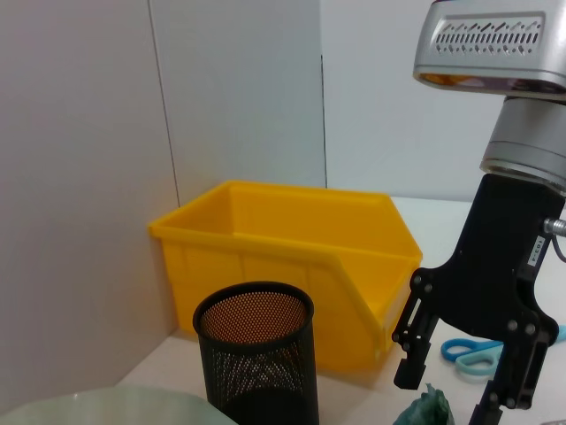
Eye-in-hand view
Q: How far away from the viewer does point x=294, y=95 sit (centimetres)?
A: approx. 74.9cm
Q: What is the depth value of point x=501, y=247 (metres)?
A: approx. 0.270m
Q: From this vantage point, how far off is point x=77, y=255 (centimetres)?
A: approx. 41.1cm
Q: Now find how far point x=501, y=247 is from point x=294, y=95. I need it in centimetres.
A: approx. 51.9cm
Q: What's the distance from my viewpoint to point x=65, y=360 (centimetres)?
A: approx. 41.2cm
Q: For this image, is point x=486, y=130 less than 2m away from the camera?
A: yes
